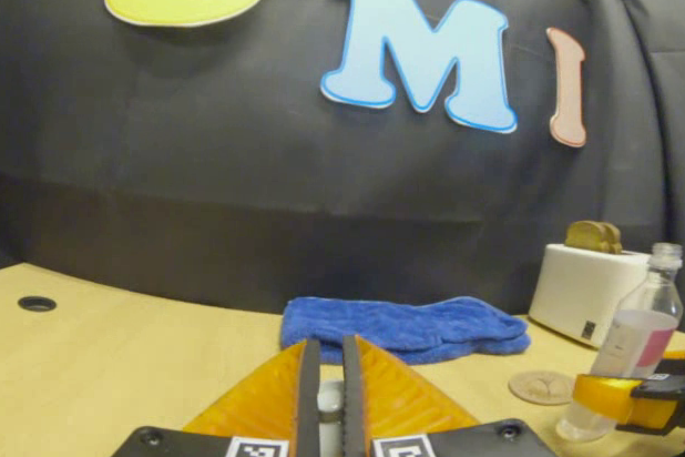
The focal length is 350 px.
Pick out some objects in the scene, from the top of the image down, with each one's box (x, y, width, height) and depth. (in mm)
- white toaster: [529, 244, 121, 104]; 447 mm
- blue towel: [282, 297, 248, 68]; 446 mm
- round wooden coaster: [509, 370, 65, 35]; 290 mm

